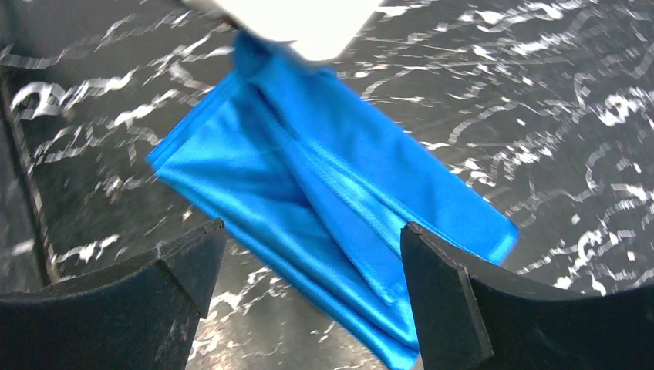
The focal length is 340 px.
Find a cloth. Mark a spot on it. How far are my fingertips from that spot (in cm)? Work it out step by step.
Where the fingertips would meet: at (309, 228), depth ≈ 14.9 cm
Cloth: at (284, 156), depth ≈ 26.9 cm
Forward = object depth - fingertip depth = 26.9 - 14.9 = 12.0 cm
Right of the fingertips ≈ -2.6 cm
Down from the fingertips ≈ -4.4 cm
Total distance = √(forward² + right² + down²) = √(12.0² + (-2.6)² + (-4.4)²) = 13.0 cm
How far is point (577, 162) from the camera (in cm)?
31.9
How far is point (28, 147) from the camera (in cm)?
25.7
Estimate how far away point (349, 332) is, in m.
0.253
